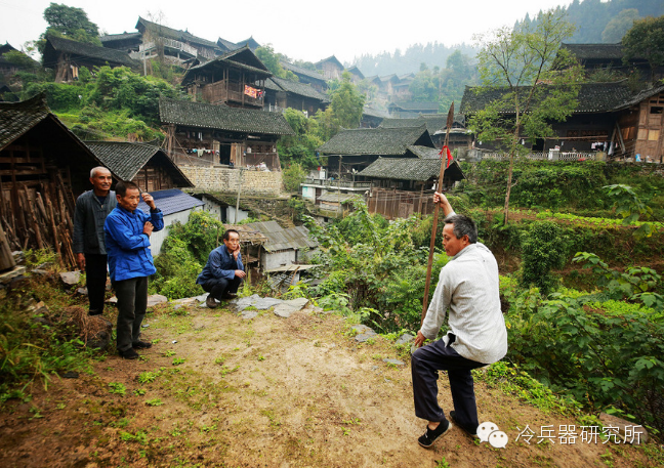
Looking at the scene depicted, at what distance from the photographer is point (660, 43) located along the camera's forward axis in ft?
80.0

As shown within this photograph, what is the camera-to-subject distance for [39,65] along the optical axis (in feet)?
96.6

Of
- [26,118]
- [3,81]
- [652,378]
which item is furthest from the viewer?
[3,81]

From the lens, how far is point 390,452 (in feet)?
8.30

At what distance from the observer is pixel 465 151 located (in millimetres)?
24984

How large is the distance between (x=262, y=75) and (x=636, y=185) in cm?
2921

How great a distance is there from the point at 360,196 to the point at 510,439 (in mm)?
20735

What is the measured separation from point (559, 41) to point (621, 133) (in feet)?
35.4

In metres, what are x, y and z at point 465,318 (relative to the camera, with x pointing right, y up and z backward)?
(1.09, -0.69, -2.46)

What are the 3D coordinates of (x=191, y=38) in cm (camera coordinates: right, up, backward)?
(-1711, 2377, -3666)

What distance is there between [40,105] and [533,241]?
15274 millimetres

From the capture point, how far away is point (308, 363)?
390cm

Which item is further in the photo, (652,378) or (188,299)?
(188,299)

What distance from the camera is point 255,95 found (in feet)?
96.0

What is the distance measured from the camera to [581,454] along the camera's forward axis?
2615 mm

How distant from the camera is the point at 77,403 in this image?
256cm

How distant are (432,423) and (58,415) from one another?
3048 mm

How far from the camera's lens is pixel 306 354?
4.11 meters

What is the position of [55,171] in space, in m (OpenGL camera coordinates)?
(-6.72, 1.52, -7.34)

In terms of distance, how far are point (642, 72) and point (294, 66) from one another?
41292 millimetres

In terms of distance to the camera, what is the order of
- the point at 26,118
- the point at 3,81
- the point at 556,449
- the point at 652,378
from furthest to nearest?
the point at 3,81 > the point at 26,118 > the point at 652,378 > the point at 556,449

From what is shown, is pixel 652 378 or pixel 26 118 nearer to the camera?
pixel 652 378
